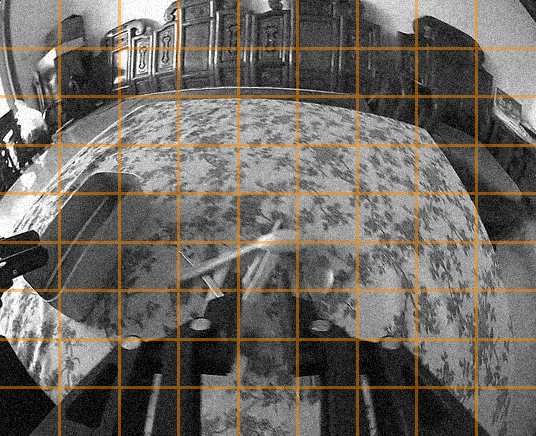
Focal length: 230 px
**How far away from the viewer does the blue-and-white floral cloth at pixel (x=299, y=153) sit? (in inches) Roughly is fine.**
Approx. 16 inches

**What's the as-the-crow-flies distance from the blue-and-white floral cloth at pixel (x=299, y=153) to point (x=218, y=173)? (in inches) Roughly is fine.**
Approx. 6 inches

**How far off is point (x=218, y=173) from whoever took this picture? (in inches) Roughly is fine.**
Approx. 14 inches

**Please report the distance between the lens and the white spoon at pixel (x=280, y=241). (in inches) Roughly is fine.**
Approx. 9 inches

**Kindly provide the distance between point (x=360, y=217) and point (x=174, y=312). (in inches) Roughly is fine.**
Approx. 10 inches

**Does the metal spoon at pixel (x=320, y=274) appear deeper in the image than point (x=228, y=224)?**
No

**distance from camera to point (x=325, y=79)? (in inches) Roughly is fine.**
Approx. 42 inches

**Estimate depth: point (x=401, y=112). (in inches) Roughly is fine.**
Approx. 24 inches

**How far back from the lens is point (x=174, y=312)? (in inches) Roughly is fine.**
Approx. 8 inches

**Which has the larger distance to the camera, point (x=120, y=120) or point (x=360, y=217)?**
Point (x=120, y=120)

